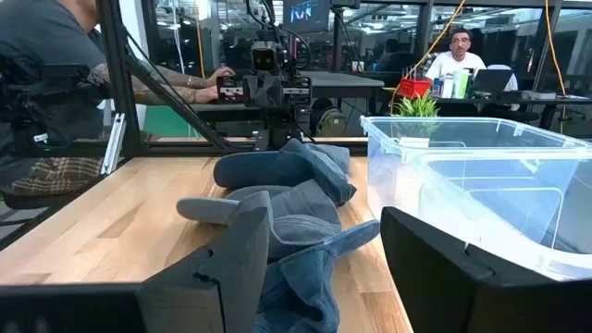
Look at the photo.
Could you estimate how far the point at column 173, row 189 is from the camera? I need it in centimetres. 56.9 cm.
At what distance from the camera does the point at column 538, row 100 appear? I need it in centimetres. 250.9 cm.
Farther one, the point at column 337, row 268 or the point at column 463, row 14? The point at column 463, row 14.
Work out which of the point at column 18, row 271 and the point at column 264, row 231 is closer to the camera. The point at column 264, row 231.
What's the z-distance of the point at column 9, row 103 from the camera? I need it in centimetres. 62.9 cm.
Not the pixel distance, the real one: how far is the point at column 18, row 271 from the point at column 173, row 189? I need it in centimetres. 25.0 cm.
The point at column 9, row 103 from the point at column 538, row 100, distance? I need it in centimetres. 326.3 cm.
Tell me the distance between the point at column 264, row 231 and the point at column 463, row 14. I need it in centimetres. 430.4 cm.
